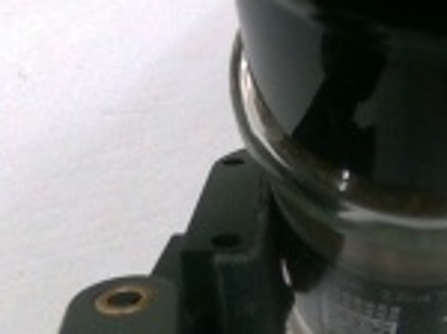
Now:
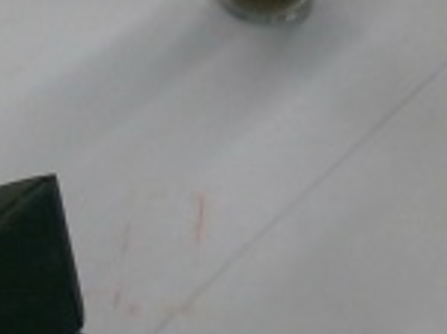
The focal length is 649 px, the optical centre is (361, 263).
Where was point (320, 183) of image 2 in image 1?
out of view
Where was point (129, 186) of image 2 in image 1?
out of view
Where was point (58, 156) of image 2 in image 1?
out of view
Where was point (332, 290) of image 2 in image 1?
out of view
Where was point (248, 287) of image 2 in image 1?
out of view
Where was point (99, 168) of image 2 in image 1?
out of view
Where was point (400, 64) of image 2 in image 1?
out of view
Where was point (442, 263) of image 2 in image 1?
out of view
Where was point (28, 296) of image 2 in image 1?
on the gripper
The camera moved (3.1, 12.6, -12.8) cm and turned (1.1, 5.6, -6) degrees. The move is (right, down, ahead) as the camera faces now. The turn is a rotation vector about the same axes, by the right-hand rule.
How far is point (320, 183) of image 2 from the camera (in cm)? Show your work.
In image 1: out of view, so can't triangulate
Depth by eye ≈ 22.7 cm
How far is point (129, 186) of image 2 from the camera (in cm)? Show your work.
In image 1: out of view, so can't triangulate
Depth by eye ≈ 21.5 cm
